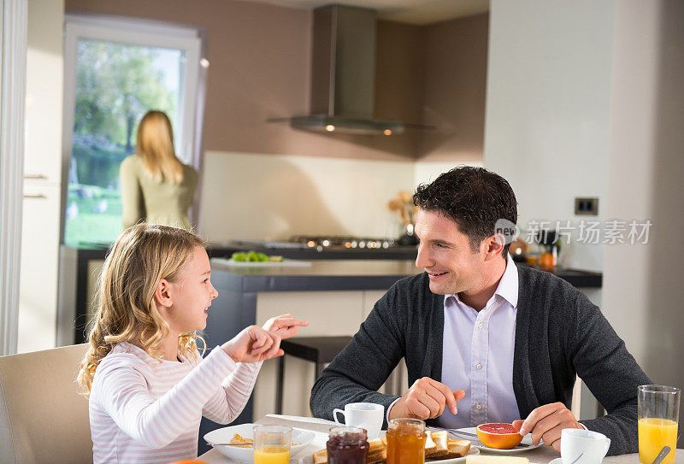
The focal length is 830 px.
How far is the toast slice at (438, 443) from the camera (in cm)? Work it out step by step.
Endpoints: (437, 431), (437, 457)
Actual size: about 4.3 cm
Apparent size = 457 - 431 = 26 px
Distance = focal length * actual size / apparent size = 830 * 4.3 / 26 = 137.3 cm
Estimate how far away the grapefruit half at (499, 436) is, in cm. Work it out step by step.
Endpoints: (477, 436), (522, 436)
Actual size: about 8.0 cm
Apparent size = 522 - 477 = 45 px
Distance = focal length * actual size / apparent size = 830 * 8.0 / 45 = 147.6 cm
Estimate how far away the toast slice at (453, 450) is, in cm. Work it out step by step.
Endpoints: (430, 457), (470, 443)
Actual size: about 7.2 cm
Apparent size = sqrt((470 - 430)^2 + (457 - 443)^2) = 42 px
Distance = focal length * actual size / apparent size = 830 * 7.2 / 42 = 142.3 cm
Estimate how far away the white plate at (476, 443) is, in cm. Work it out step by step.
Endpoints: (449, 435), (543, 445)
Actual size: about 16.7 cm
Apparent size = sqrt((543 - 449)^2 + (445 - 435)^2) = 95 px
Distance = focal length * actual size / apparent size = 830 * 16.7 / 95 = 145.9 cm
